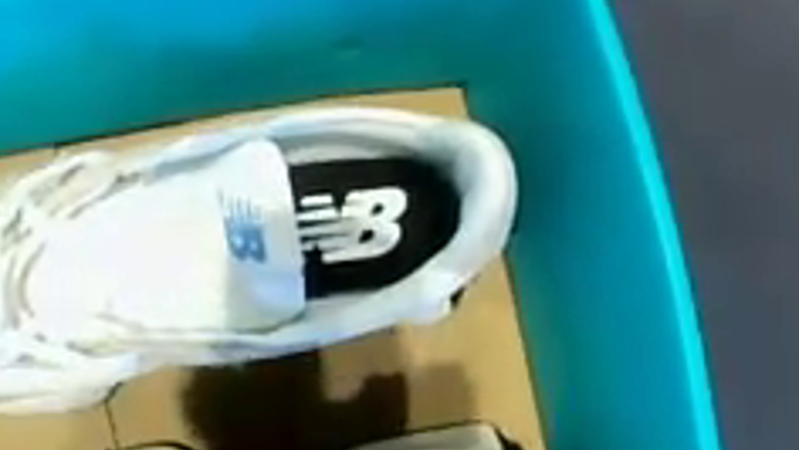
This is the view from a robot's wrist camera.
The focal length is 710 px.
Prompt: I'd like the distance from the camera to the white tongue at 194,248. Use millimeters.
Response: approximately 238 mm

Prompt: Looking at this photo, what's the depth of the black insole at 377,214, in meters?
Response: approximately 0.303 m

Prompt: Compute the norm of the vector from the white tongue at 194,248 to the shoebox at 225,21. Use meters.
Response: approximately 0.089 m

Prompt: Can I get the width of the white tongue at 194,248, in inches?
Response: approximately 2.1 in

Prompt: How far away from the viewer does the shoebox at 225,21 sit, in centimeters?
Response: approximately 26.0 cm

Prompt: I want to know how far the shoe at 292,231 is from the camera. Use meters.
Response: approximately 0.237 m

